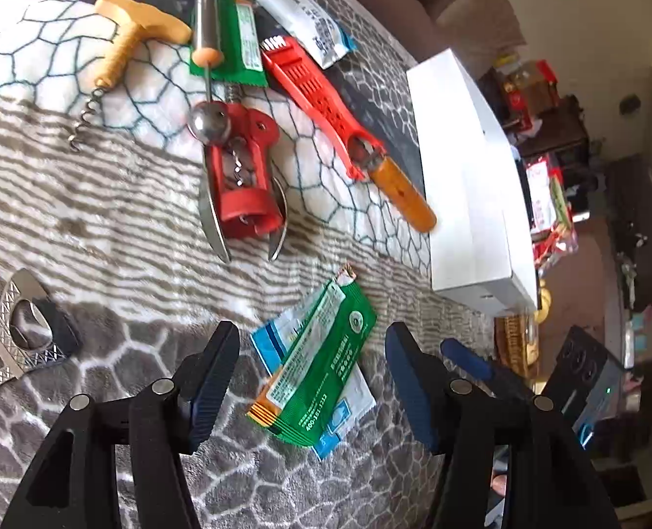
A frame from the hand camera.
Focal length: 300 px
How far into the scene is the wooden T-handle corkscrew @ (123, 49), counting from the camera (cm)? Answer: 10.9 centimeters
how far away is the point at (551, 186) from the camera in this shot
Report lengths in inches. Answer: 23.8 inches
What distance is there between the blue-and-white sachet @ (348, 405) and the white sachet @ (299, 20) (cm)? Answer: 34.5 centimeters
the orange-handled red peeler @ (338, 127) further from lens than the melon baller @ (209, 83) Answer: yes
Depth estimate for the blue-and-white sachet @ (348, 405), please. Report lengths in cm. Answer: 20.8 centimeters
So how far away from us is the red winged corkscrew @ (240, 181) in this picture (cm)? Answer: 15.9 centimeters
